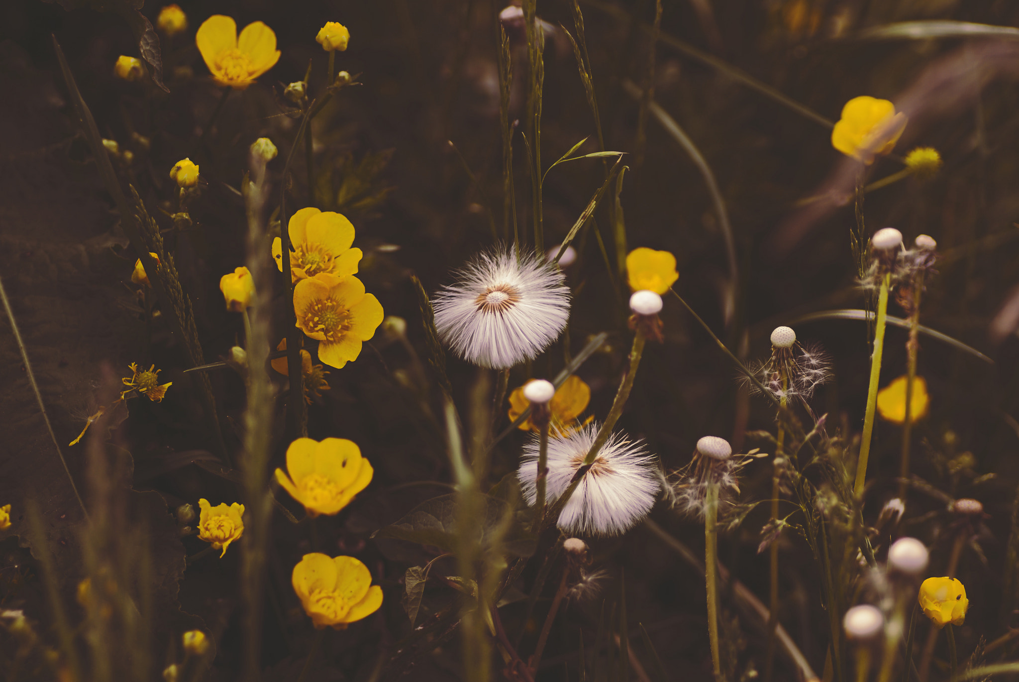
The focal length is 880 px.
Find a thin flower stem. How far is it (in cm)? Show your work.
Pixel: (873, 385)
Endpoints: (859, 497), (887, 274)
Size in pixels = √((887 − 859)² + (497 − 274)²) = 225 px
Actual size ≈ 5.7 cm
Distance from the camera = focal length × actual size / size in pixels = 880 × 5.7 / 225 = 22.3 cm
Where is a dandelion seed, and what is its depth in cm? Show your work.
Pixel: (502, 309)
Endpoints: (436, 329), (568, 288)
Size in pixels = √((568 − 436)² + (329 − 288)²) = 138 px
Actual size ≈ 3.8 cm
Distance from the camera = focal length × actual size / size in pixels = 880 × 3.8 / 138 = 24.2 cm
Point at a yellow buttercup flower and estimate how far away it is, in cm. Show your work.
Pixel: (324, 474)
Endpoints: (276, 476), (373, 471)
Size in pixels = √((373 − 276)² + (476 − 471)²) = 97 px
Actual size ≈ 2.4 cm
Distance from the camera = focal length × actual size / size in pixels = 880 × 2.4 / 97 = 21.8 cm
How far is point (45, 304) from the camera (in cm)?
26.3
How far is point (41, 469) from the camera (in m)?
0.242
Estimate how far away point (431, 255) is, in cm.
32.5
